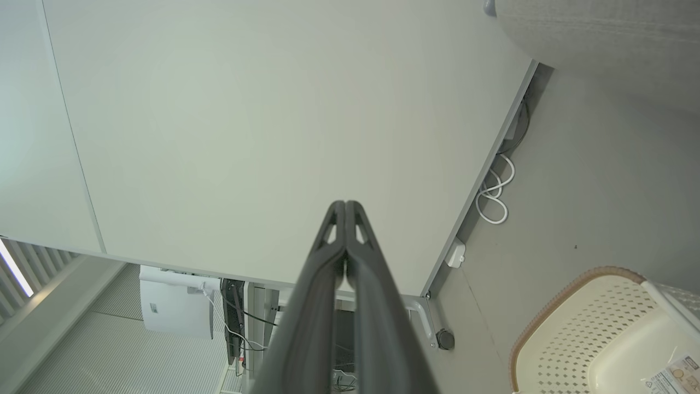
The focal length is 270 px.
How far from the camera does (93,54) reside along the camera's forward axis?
597 mm

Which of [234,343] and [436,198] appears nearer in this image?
[436,198]

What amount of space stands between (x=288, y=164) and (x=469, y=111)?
50.0cm

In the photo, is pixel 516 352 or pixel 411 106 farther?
pixel 411 106

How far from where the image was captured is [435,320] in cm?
103.4

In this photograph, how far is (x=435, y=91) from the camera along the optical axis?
2.149ft

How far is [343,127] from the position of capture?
699 mm

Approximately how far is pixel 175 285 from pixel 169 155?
22.74 inches

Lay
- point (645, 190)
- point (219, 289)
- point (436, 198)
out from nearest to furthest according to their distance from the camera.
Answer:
1. point (645, 190)
2. point (436, 198)
3. point (219, 289)

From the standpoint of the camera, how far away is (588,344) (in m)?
0.413

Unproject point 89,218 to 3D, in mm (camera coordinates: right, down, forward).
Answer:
(-836, 78, 834)

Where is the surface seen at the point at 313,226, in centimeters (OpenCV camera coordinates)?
(-11.2, 10.1, 85.6)

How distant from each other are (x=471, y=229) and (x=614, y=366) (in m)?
0.529

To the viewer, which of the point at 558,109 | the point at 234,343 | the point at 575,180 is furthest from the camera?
the point at 234,343

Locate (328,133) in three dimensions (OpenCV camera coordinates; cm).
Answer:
(-5.2, -16.2, 70.7)

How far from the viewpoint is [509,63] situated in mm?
624

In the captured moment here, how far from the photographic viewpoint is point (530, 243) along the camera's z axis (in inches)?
25.31

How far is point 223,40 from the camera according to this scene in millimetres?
594

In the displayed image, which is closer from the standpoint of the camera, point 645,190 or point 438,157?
point 645,190

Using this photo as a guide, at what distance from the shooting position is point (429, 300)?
3.666 ft

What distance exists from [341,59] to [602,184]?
594mm

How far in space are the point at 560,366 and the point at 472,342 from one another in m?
0.392

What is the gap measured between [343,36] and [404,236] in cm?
60.3
